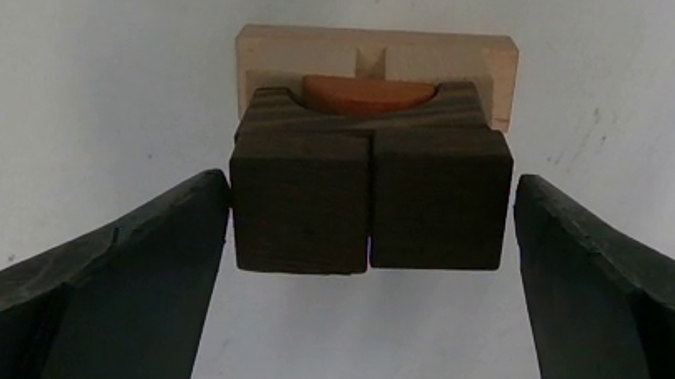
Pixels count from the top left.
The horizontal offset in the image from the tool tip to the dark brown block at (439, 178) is 1.6 cm right.
